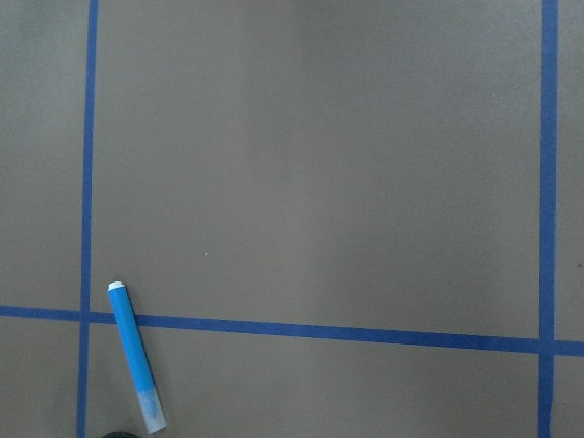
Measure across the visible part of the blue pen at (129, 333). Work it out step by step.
Physical span ≈ 13.5 cm
Endpoints: (114, 281), (157, 430)
Span in the image = sqrt((157 - 114)^2 + (430 - 281)^2) = 155 px
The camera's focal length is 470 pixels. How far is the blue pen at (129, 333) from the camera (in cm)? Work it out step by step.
Depth = focal length * physical span / span in the image = 470 * 13.5 / 155 = 40.9 cm
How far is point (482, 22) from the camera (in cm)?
34.8
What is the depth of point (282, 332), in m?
0.383
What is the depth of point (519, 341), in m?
0.333
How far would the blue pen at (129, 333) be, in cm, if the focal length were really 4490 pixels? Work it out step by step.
Depth = focal length * physical span / span in the image = 4490 * 13.5 / 155 = 391.1 cm
